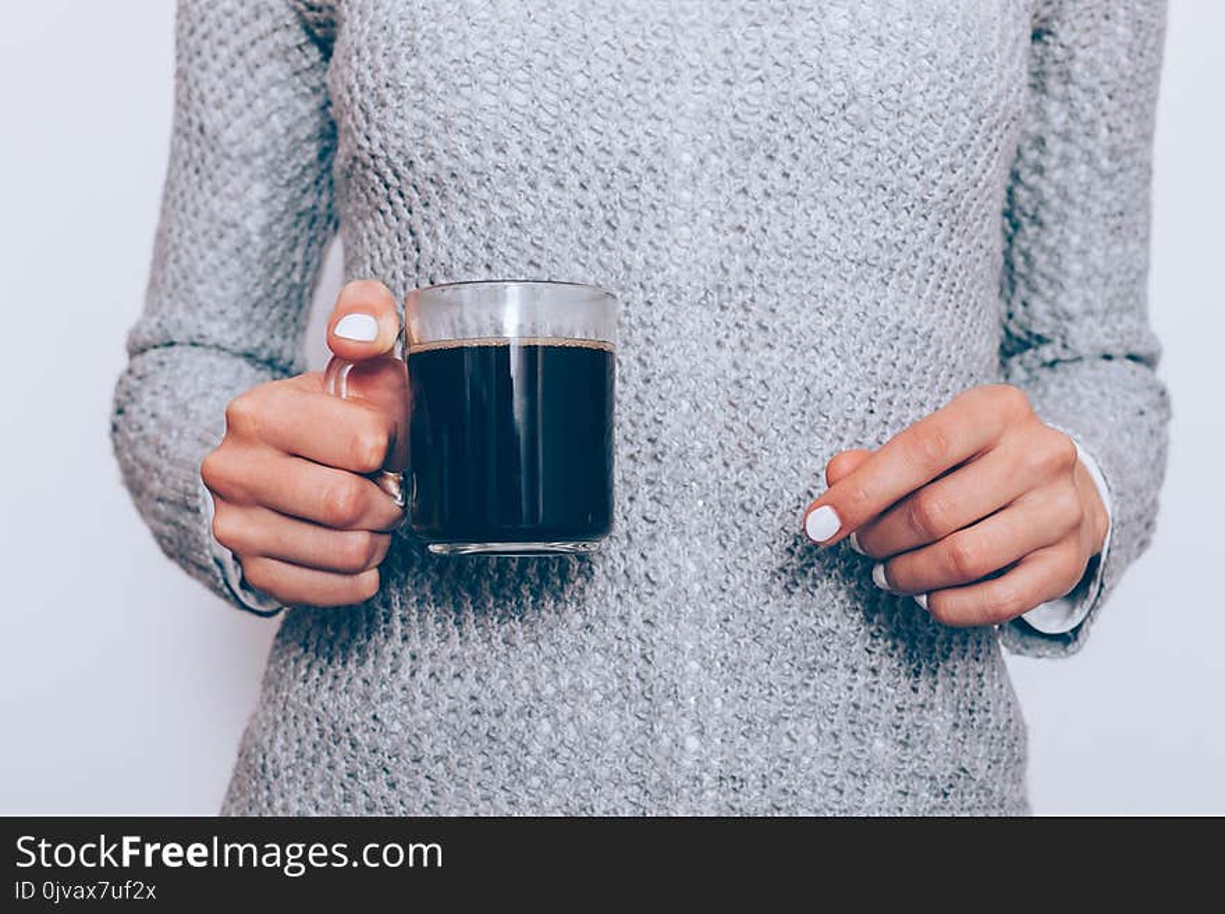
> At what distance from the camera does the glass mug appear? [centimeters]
69 cm
